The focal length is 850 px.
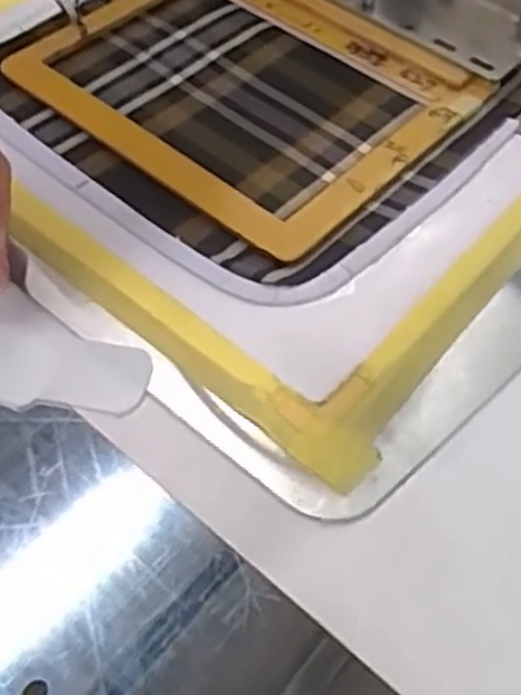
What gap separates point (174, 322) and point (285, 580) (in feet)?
0.402

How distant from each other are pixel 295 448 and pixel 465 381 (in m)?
0.077

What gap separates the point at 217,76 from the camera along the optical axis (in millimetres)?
463

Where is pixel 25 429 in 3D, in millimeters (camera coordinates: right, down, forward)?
(-92, 32, 343)

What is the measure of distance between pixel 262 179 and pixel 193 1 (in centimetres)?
16.4

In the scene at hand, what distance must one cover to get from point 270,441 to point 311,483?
24 mm

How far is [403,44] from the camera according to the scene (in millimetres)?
463

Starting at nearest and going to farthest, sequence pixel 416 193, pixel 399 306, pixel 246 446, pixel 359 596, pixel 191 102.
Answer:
pixel 359 596 → pixel 246 446 → pixel 399 306 → pixel 416 193 → pixel 191 102

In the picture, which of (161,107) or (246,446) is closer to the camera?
(246,446)

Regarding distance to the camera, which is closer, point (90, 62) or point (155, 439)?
point (155, 439)

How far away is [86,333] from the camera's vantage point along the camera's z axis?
367mm

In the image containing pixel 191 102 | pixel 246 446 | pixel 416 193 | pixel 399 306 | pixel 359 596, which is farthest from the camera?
pixel 191 102

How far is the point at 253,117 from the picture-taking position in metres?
0.446

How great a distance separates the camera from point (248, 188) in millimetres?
415

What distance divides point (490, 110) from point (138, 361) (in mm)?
237

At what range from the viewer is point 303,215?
0.398 m

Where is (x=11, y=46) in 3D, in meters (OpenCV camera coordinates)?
(-0.140, -0.170, 0.474)

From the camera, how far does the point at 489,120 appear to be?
0.438m

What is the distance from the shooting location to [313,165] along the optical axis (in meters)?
0.424

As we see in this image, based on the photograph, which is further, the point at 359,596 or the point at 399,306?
the point at 399,306

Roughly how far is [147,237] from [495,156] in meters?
0.183

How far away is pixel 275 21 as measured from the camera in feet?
1.620

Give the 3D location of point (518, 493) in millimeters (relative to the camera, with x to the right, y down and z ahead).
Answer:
(99, 56, 325)
